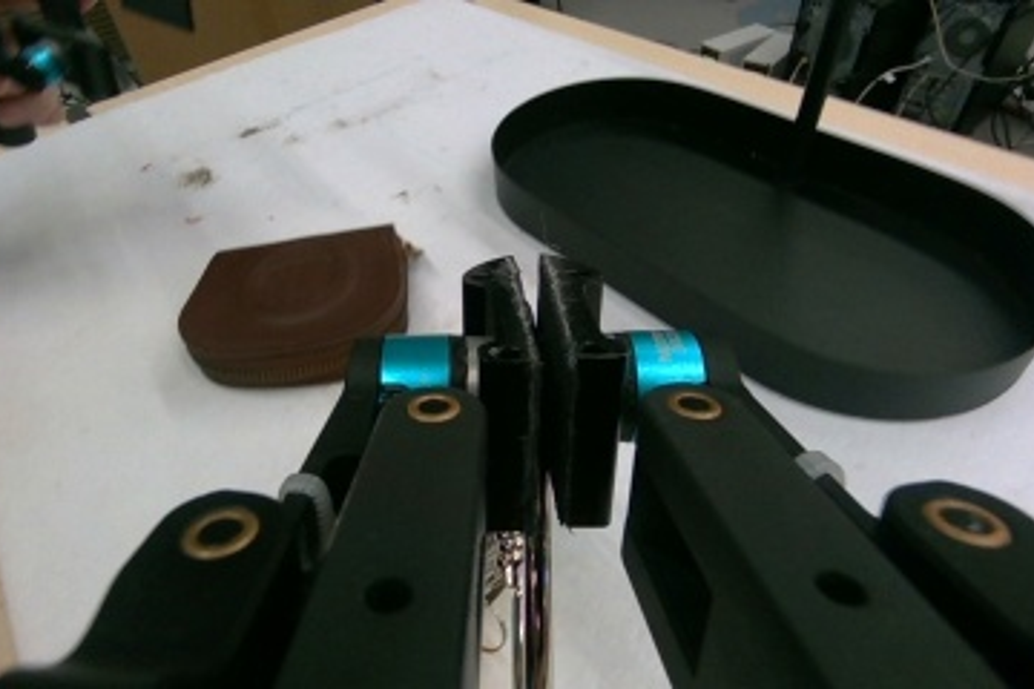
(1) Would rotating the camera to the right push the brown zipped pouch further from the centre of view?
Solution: yes
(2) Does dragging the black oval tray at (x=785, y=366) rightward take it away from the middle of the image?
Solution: yes
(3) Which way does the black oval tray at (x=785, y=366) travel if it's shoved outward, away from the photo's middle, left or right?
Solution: right
